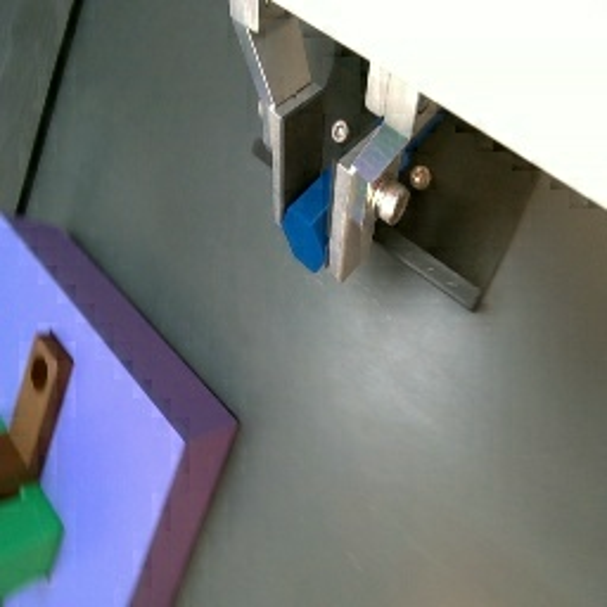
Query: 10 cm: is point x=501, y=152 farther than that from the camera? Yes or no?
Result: Yes
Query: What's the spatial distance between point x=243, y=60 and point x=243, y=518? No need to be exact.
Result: 23 cm
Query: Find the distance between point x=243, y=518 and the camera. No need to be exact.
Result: 24 cm
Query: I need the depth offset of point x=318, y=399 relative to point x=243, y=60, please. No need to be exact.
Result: -3 cm
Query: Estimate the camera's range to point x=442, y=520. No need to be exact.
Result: 19 cm
